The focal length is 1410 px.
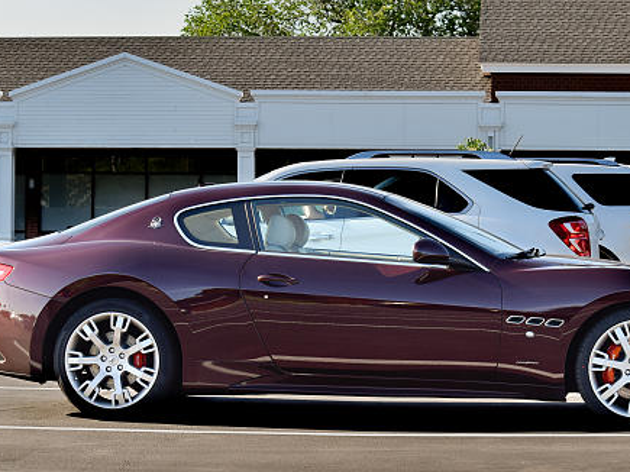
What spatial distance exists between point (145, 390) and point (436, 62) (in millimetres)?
34497

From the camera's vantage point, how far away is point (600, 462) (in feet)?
23.9

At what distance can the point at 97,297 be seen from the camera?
8.84 meters

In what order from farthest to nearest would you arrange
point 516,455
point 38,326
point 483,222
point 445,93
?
point 445,93 → point 483,222 → point 38,326 → point 516,455

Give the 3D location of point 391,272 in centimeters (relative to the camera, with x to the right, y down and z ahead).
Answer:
(46, 22, 845)

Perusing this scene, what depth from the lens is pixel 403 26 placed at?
206 ft

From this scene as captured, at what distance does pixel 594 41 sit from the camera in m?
39.6

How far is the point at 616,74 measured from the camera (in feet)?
128

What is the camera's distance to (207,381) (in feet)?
28.3

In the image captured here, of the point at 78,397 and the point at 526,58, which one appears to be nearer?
the point at 78,397

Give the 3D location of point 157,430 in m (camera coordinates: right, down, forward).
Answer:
(-0.94, 1.16, 8.45)

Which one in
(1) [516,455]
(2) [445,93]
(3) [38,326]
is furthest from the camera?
(2) [445,93]

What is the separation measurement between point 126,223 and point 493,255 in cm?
235

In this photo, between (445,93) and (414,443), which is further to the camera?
(445,93)

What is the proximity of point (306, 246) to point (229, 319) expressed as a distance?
0.65 meters

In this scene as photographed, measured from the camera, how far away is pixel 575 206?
12.3 meters

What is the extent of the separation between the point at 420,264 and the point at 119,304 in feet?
6.16

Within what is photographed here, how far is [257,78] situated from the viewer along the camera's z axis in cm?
4179

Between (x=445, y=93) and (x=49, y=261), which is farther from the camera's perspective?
(x=445, y=93)

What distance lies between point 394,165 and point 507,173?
39.6 inches

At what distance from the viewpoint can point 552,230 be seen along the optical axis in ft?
39.6

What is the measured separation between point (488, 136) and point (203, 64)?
393 inches

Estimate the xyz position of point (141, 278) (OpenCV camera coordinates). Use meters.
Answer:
(-1.07, 0.26, 8.74)
